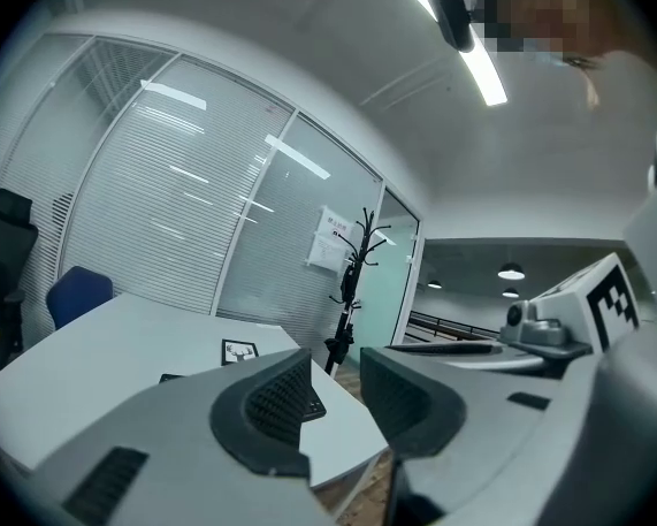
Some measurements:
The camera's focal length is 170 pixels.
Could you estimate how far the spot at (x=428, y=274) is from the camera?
The depth is 578.3 centimetres.

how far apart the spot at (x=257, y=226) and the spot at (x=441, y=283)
Estimated: 629.4 centimetres.

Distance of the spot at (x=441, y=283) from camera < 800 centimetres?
yes

